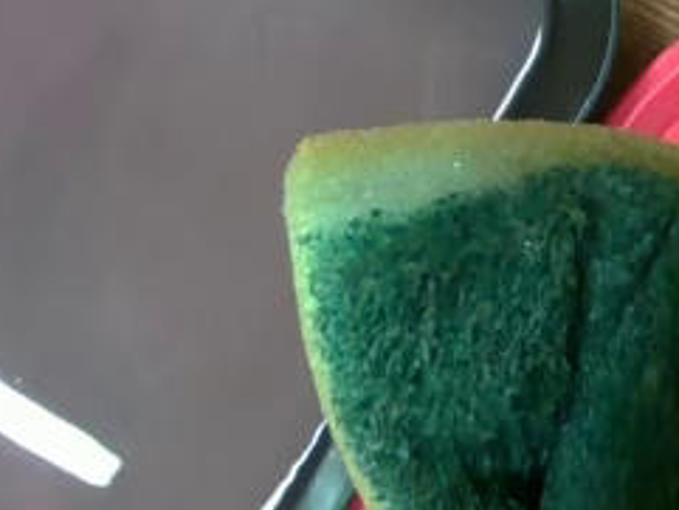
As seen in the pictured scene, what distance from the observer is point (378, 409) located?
7.6 centimetres

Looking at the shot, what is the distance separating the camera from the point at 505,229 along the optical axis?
0.07 metres

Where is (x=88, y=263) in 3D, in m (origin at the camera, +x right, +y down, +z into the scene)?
(-0.048, 0.002, 0.196)

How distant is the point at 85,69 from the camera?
18.5 cm

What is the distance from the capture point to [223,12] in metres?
0.18

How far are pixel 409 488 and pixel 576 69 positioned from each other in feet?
0.35

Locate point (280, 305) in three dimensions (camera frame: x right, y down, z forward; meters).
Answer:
(-0.011, 0.010, 0.191)

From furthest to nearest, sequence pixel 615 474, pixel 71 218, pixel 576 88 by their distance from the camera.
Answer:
1. pixel 71 218
2. pixel 576 88
3. pixel 615 474

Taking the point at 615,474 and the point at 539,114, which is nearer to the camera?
the point at 615,474

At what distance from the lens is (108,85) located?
18.5 cm

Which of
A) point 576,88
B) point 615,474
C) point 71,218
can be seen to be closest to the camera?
point 615,474

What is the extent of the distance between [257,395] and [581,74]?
0.306 ft

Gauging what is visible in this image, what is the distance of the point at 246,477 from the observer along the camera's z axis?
0.665 ft

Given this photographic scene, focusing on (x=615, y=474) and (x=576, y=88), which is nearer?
(x=615, y=474)

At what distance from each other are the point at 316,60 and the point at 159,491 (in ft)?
0.32

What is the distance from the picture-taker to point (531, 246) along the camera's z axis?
0.07 metres

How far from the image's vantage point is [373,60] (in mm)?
175

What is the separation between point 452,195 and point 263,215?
111 mm

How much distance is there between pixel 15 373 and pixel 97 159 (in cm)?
4.9

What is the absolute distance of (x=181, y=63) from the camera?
18.2 cm

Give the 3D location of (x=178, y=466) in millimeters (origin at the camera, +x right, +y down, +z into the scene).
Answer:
(-32, 45, 204)

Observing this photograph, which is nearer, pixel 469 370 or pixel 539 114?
pixel 469 370

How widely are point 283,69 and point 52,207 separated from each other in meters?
0.05
